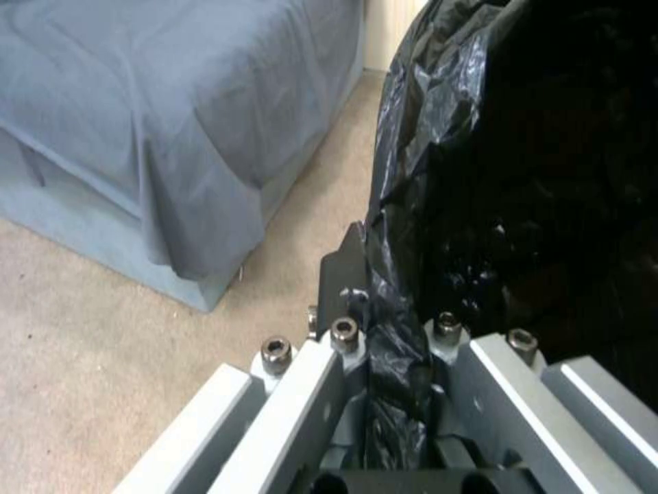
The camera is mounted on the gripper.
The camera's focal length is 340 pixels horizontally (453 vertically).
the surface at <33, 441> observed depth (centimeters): 47.0
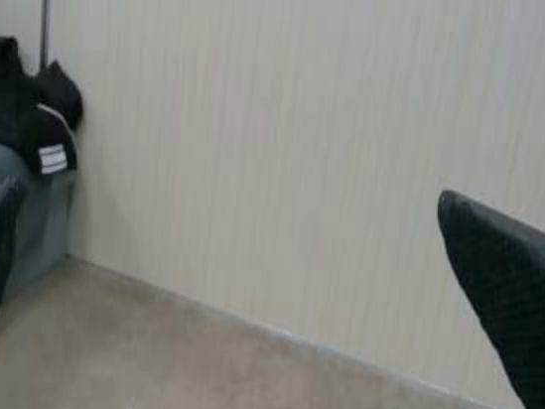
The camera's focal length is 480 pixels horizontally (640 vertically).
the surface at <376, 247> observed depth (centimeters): 114.1
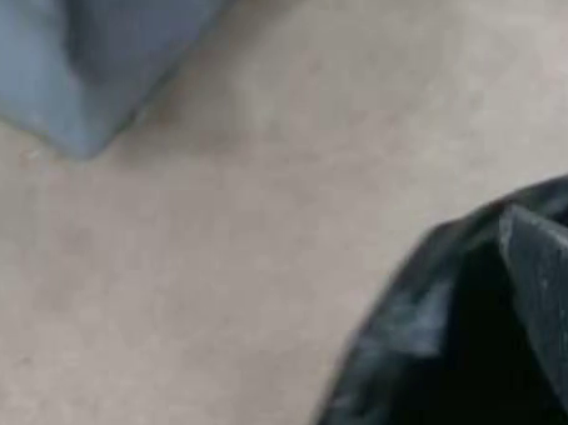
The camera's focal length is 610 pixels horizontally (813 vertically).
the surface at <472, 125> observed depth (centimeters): 69.4
